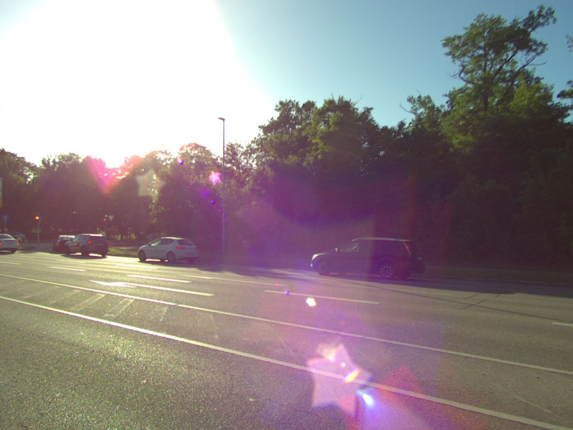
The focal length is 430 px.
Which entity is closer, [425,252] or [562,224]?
[425,252]

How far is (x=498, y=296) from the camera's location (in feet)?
36.1

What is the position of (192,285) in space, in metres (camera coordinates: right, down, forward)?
(-2.55, 1.86, 11.36)

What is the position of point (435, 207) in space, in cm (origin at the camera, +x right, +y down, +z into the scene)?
(780, -39, 2399)

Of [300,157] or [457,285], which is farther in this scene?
[300,157]

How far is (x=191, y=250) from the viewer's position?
23.4m

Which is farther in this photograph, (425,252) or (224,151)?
(224,151)

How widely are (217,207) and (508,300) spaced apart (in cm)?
2984

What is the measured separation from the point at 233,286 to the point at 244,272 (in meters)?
5.37

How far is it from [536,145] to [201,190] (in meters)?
27.3

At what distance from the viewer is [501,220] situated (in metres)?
23.0

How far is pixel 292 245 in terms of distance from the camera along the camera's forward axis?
98.0ft

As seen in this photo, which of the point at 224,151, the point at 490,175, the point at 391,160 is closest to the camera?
the point at 490,175

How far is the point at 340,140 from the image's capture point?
99.7 feet

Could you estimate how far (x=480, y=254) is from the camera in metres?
23.2

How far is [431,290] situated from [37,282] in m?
11.0

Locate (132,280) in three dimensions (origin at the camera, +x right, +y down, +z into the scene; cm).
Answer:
(-457, 188, 1221)

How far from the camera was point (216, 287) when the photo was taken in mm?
10923

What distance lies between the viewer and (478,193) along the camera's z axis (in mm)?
22656

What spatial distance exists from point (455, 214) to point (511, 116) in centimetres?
791

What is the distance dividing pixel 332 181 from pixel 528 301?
27.0m

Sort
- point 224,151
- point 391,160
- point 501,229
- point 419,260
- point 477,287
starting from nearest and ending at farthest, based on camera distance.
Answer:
point 477,287, point 419,260, point 501,229, point 391,160, point 224,151

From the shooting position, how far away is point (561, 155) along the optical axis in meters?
24.0
